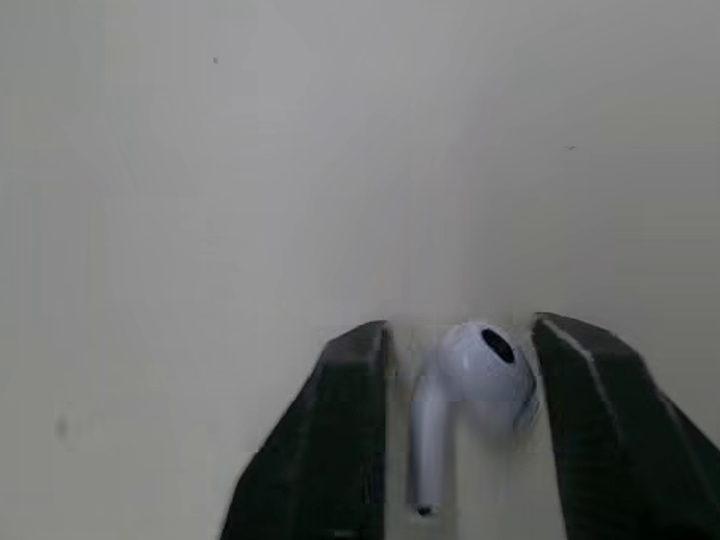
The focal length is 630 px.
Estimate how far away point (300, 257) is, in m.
0.103
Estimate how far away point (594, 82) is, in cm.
10.0
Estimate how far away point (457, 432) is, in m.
0.096
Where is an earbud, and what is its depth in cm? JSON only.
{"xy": [477, 373], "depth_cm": 9.6}
